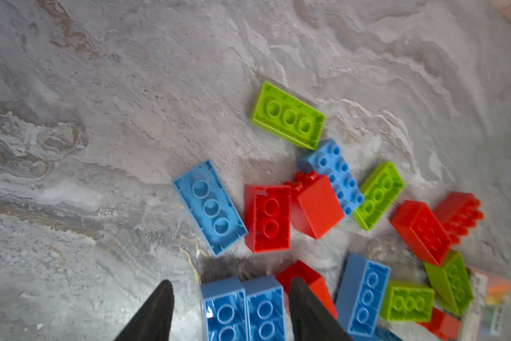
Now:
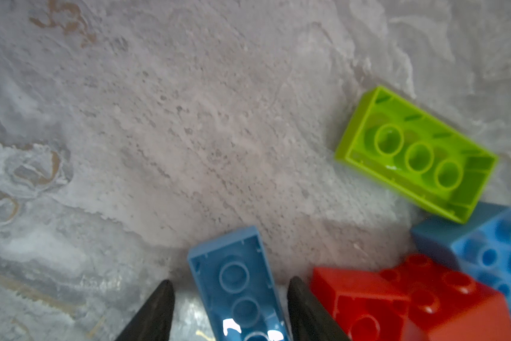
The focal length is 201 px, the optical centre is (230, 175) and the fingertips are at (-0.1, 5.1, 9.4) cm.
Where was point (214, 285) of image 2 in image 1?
[190, 195]
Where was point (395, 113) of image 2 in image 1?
[277, 95]
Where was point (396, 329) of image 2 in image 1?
[286, 203]
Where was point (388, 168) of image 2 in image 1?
[277, 125]
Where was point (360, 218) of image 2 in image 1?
[268, 156]
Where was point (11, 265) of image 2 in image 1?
[45, 208]
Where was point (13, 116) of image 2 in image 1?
[41, 104]
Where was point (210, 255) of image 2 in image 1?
[185, 177]
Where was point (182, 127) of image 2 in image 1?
[160, 108]
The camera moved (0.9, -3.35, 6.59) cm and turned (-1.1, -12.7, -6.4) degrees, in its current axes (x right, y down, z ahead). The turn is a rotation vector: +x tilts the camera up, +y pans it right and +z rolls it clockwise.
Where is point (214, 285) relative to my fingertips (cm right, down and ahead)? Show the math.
Match in image 1: (190, 195)
Lens distortion: small
Without the rotation = (190, 195) rotated by (1.1, 12.7, 6.4) degrees = (233, 189)
Parallax in y = 189 - 285 = -96 px
Pixels from centre = 189 - 175 = 14 px
Depth = (focal length * move down - pixels from centre * move ahead) / parallax = (201 * (-3.35) - 14 * 6.59) / (-96) = (-673.35 - 92.26) / (-96) = -765.61 / (-96) = 8.0 cm
Right of the camera: about -0.6 cm
Down from the camera: about 4.1 cm
From the fingertips = (right, down, depth) - fingertips = (-0.6, 4.1, 8.0) - (-0.1, 5.1, 9.4) = (-0.5, -1.0, -1.4) cm
Would the fingertips close on that exact spot? maybe
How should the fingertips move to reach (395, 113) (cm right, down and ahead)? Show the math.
Match in image 1: (277, 95)
Lens distortion: small
Without the rotation = (277, 95) rotated by (1.1, 12.7, 6.4) degrees = (338, 92)
Parallax in x = 338 - 395 = -57 px
Pixels from centre = 338 - 230 = 108 px
Depth = (focal length * move right - pixels from centre * move ahead) / parallax = (201 * 0.9 - 108 * 6.59) / (-57) = (180.9 - 711.72) / (-57) = -530.82 / (-57) = 9.3 cm
Right of the camera: about 7.7 cm
Down from the camera: about -2.7 cm
From the fingertips = (right, down, depth) - fingertips = (7.7, -2.7, 9.3) - (-0.1, 5.1, 9.4) = (7.8, -7.8, -0.1) cm
Would the fingertips close on that exact spot? no
